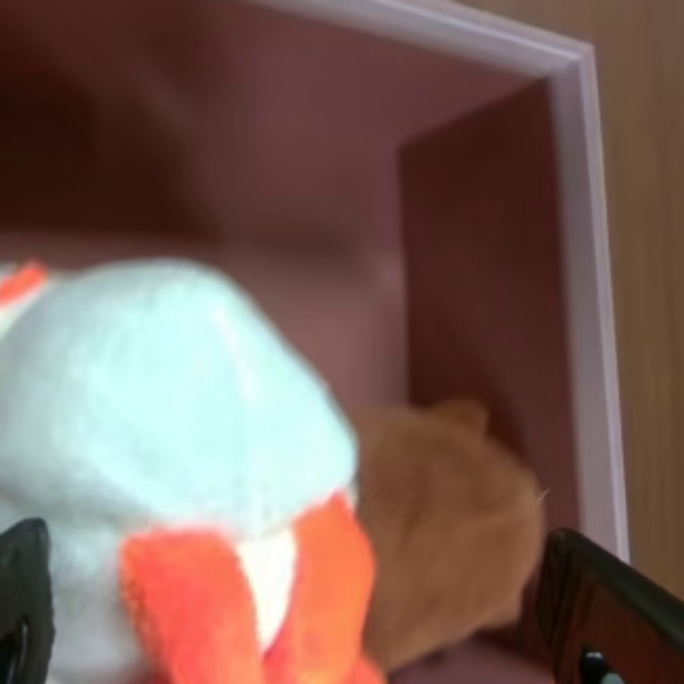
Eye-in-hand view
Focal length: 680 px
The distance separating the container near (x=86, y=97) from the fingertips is 165mm.
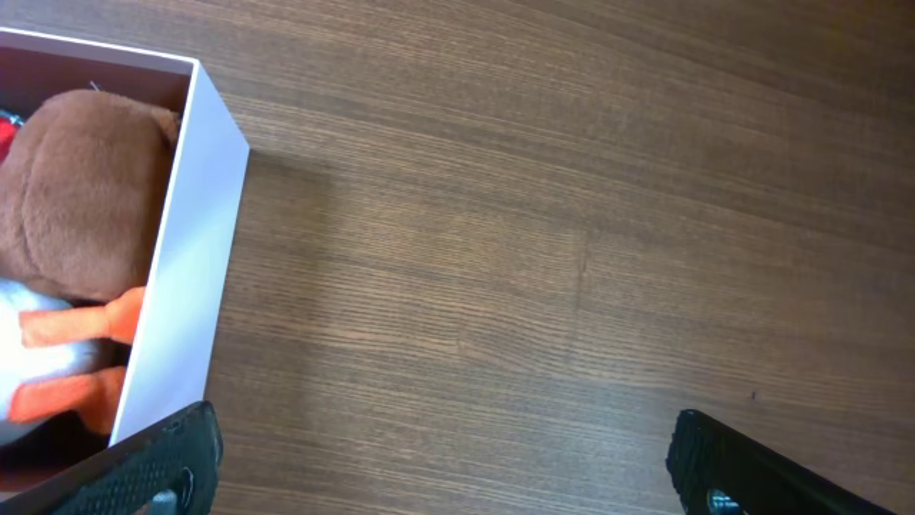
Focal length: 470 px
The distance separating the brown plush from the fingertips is 206mm.
